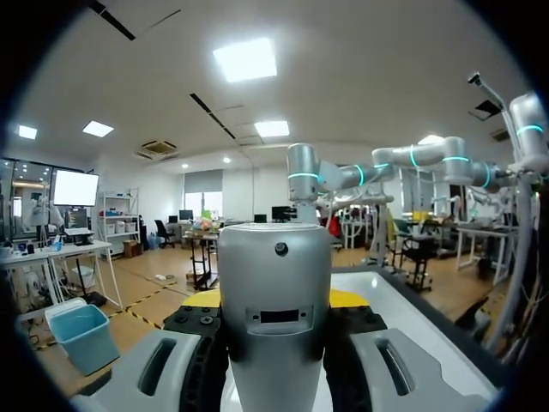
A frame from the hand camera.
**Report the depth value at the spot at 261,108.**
248.3 centimetres

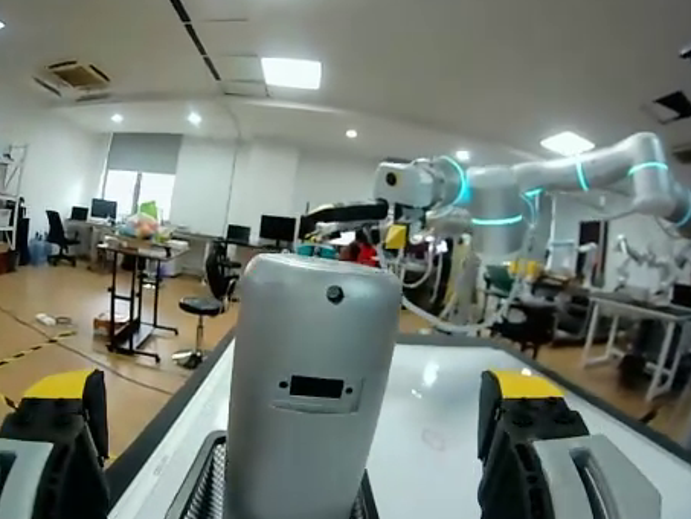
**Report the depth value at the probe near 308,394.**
7.7 centimetres

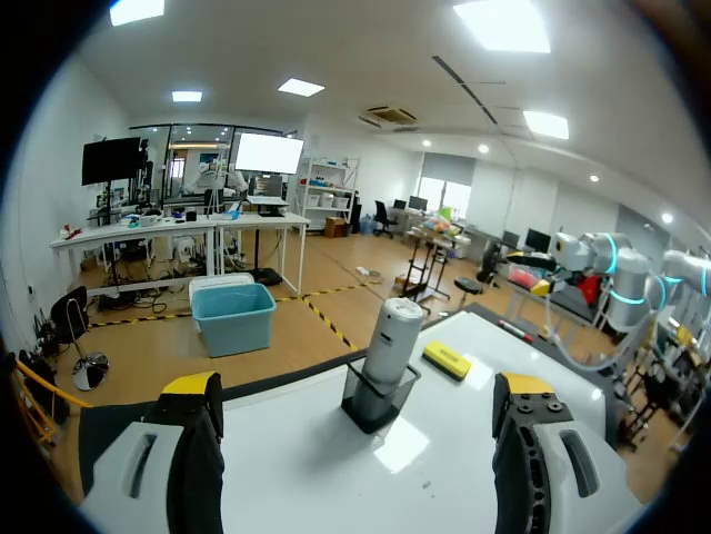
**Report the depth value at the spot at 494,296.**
319.7 centimetres

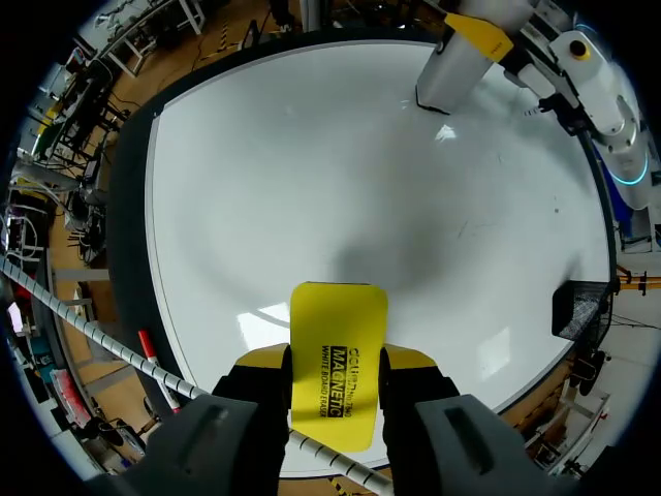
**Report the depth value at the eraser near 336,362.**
9.2 centimetres

